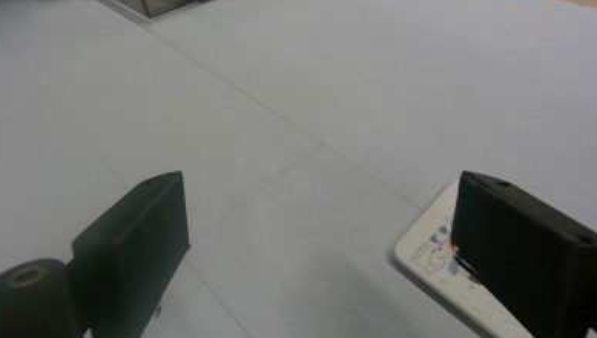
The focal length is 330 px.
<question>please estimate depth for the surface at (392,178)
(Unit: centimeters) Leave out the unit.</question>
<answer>17</answer>
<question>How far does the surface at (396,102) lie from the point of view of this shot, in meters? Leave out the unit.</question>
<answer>0.21</answer>
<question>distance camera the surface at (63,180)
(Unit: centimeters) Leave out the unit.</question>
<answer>17</answer>
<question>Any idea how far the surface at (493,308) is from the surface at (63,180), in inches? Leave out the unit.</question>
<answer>8</answer>
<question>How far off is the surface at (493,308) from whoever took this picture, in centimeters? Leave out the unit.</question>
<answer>13</answer>
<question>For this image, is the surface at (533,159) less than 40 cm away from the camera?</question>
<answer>Yes.</answer>
